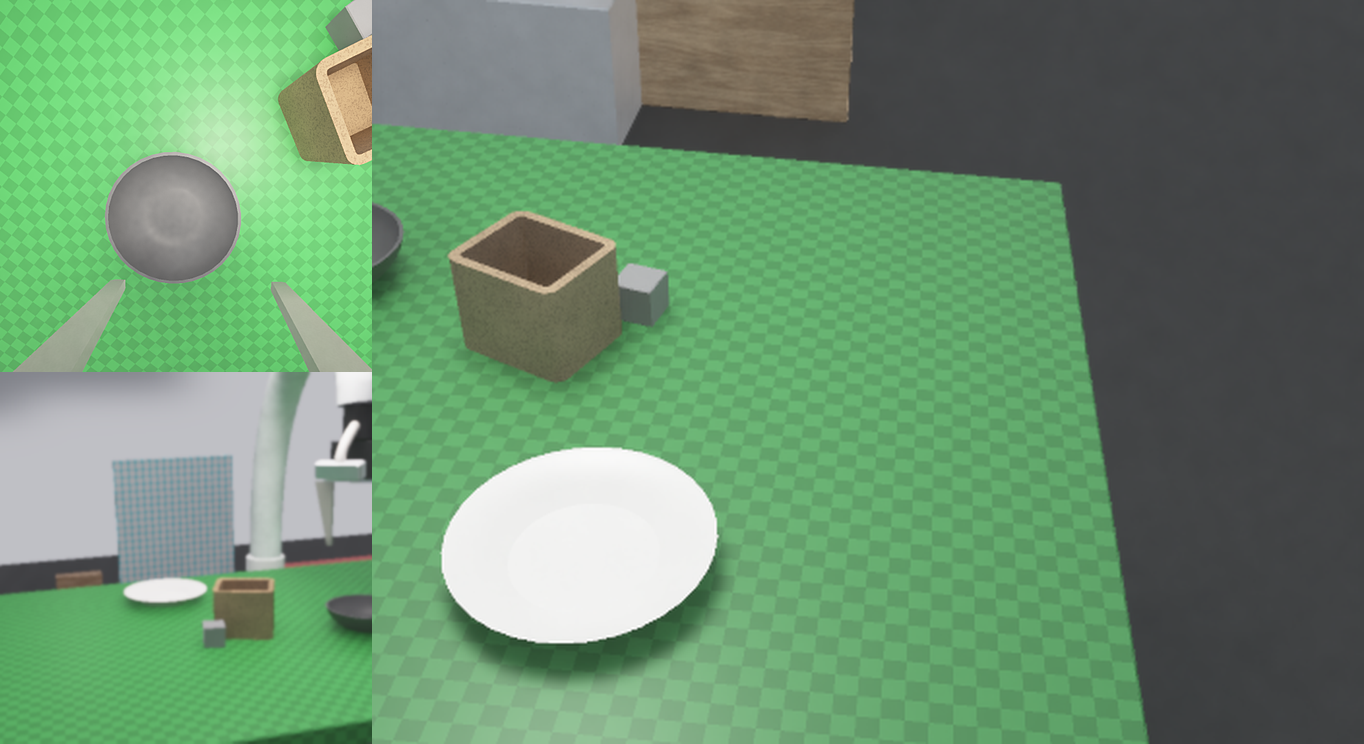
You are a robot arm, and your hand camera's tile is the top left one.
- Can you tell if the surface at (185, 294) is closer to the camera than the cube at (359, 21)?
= no
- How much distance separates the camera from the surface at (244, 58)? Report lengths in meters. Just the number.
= 0.221
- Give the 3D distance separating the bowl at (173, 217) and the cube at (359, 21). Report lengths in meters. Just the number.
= 0.249
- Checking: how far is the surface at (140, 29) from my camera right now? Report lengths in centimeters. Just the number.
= 22.4
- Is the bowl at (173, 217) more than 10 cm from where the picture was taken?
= yes
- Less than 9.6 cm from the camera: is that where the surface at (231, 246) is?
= no
